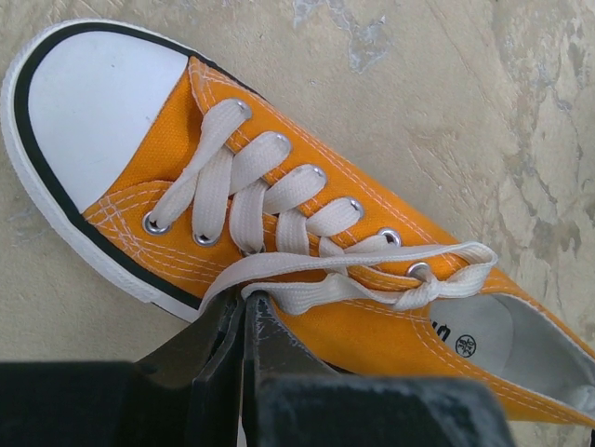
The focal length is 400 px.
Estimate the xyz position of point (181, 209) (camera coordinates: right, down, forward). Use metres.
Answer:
(-0.037, -0.005, 0.125)

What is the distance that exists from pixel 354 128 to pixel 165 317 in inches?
5.03

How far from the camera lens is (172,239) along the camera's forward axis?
13.0 cm

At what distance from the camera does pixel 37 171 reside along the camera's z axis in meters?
0.113

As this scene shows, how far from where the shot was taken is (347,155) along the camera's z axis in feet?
0.666

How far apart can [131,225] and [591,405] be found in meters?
0.185

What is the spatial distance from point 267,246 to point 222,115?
0.045 metres

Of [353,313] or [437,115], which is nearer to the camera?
[353,313]

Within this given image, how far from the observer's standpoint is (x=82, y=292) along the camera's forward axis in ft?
0.490

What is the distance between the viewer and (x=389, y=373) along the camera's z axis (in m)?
0.155

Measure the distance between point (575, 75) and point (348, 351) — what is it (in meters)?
0.257

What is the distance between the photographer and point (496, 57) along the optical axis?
0.820ft

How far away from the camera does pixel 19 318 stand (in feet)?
0.458

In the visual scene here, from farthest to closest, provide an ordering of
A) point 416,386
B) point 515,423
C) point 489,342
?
point 515,423, point 489,342, point 416,386

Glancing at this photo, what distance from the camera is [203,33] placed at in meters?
0.173

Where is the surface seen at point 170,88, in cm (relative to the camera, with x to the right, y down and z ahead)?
(-4.0, -4.2, 12.3)

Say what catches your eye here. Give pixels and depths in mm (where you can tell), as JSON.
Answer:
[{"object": "white lace", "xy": [350, 263]}, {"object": "orange sneaker", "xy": [172, 154], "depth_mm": 124}]

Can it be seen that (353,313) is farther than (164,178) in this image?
Yes
